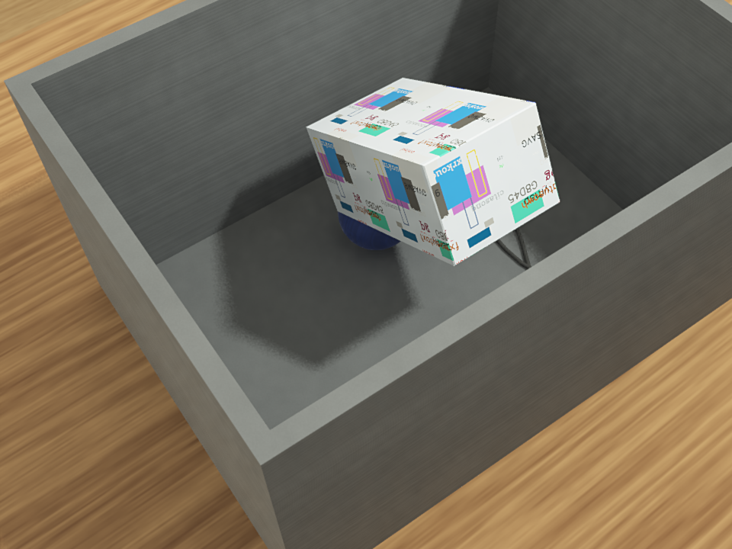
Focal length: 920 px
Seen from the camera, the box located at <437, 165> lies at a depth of 53 cm.
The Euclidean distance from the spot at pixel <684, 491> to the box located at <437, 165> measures 29 cm.
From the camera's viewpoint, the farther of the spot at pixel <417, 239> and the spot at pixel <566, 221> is the spot at pixel <566, 221>.
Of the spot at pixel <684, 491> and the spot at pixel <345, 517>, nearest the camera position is the spot at pixel <345, 517>.
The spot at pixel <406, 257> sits 74 cm from the camera.
